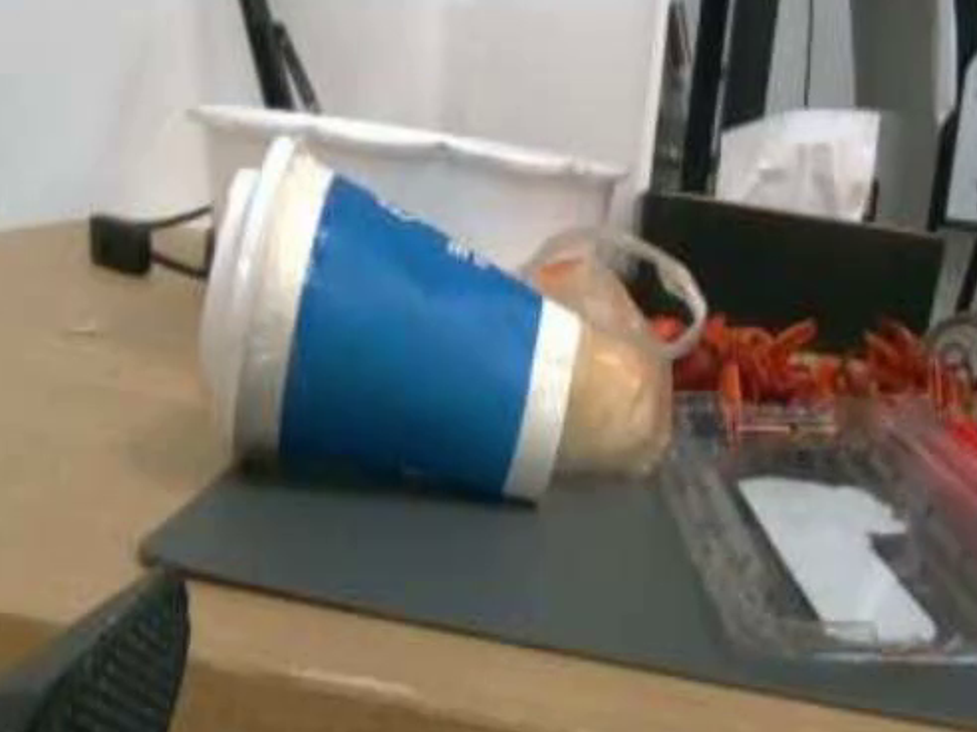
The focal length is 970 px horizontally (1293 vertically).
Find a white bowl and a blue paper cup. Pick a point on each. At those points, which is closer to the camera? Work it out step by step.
White bowl: pixel (503, 199), depth ≈ 41.2 cm
Blue paper cup: pixel (372, 348), depth ≈ 31.8 cm
Compare the depths: 31.8 < 41.2
Closer: blue paper cup
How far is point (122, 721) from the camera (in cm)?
9.9
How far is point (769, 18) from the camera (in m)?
0.895
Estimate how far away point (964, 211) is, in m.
2.422
